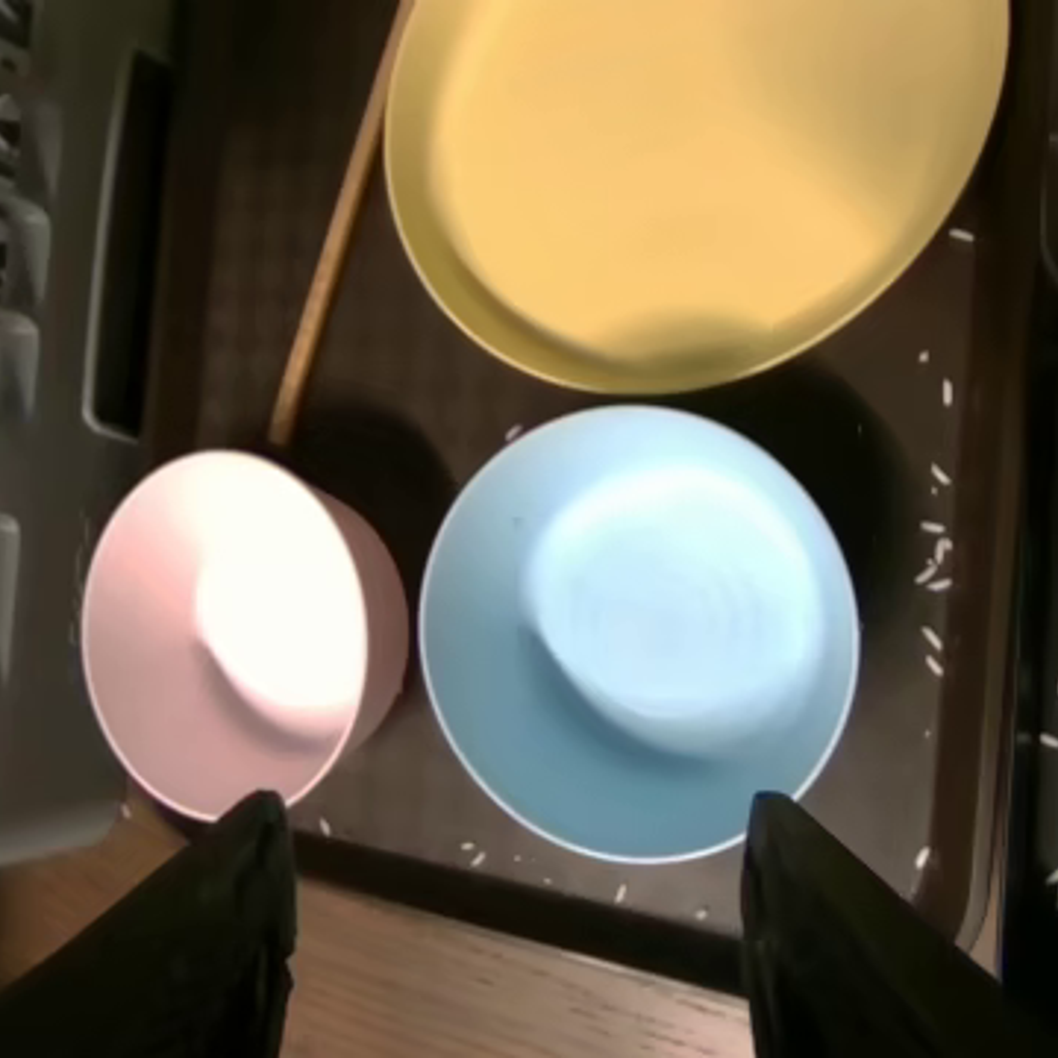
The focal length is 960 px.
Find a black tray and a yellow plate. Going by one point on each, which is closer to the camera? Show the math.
Black tray: at (418, 401), depth ≈ 33.2 cm
Yellow plate: at (680, 163), depth ≈ 29.4 cm
Comparison: 29.4 < 33.2
Closer to the camera: yellow plate
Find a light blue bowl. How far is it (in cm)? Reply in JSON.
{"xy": [642, 621], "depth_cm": 29.3}
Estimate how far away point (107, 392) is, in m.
0.363
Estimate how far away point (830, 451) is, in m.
0.274
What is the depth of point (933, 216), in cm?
25.1
